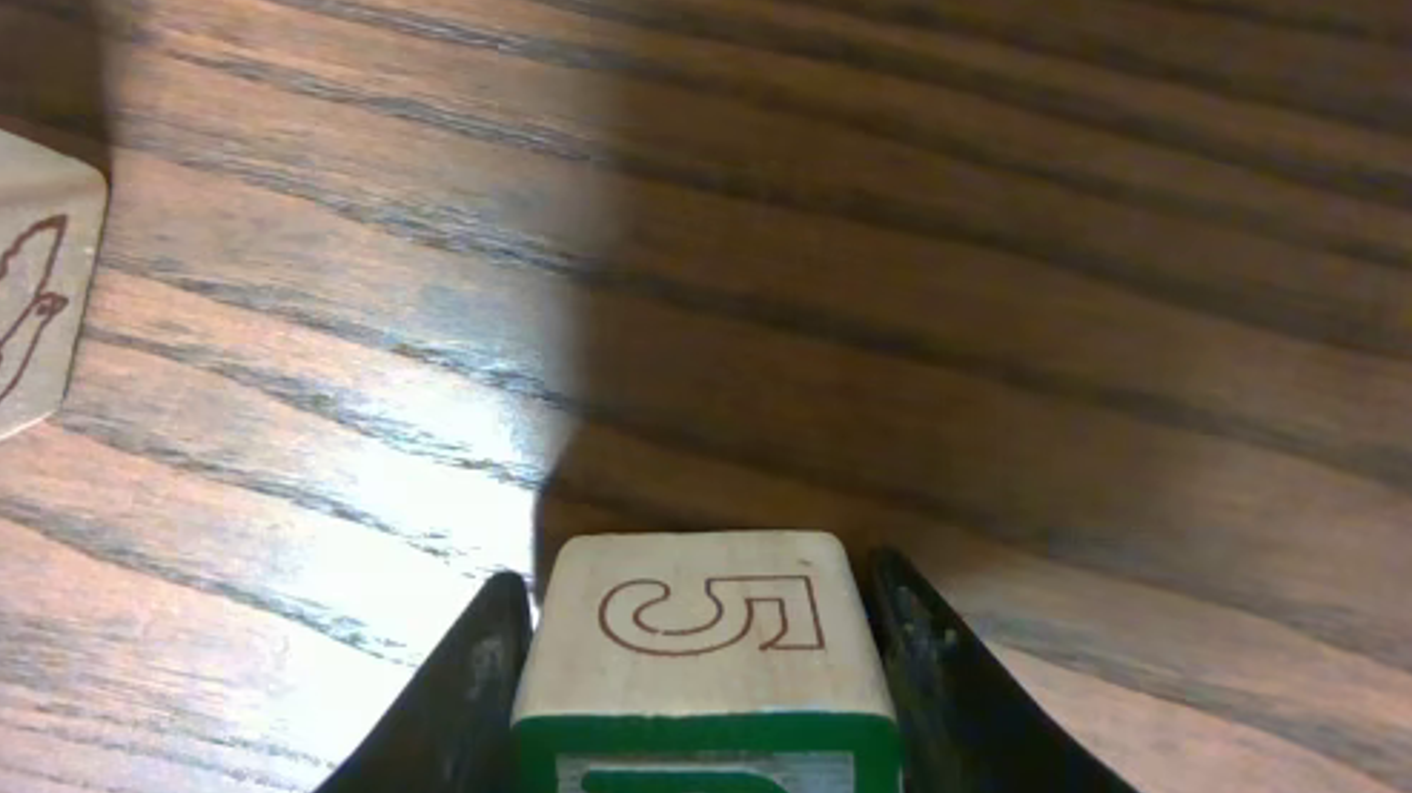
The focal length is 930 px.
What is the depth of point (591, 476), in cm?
10.0
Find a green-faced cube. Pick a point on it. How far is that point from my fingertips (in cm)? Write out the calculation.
Where the fingertips would meet: at (670, 646), depth ≈ 9.5 cm
Green-faced cube: at (703, 705), depth ≈ 7.3 cm
Ahead = object depth - fingertip depth = 7.3 - 9.5 = -2.2 cm
Right of the fingertips ≈ 0.3 cm
Down from the fingertips ≈ -0.3 cm
Straight-line distance = sqrt(ahead^2 + right^2 + down^2) = sqrt((-2.2)^2 + 0.3^2 + (-0.3)^2) = 2.2 cm
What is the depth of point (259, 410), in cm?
10.2
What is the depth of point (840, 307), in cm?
9.3
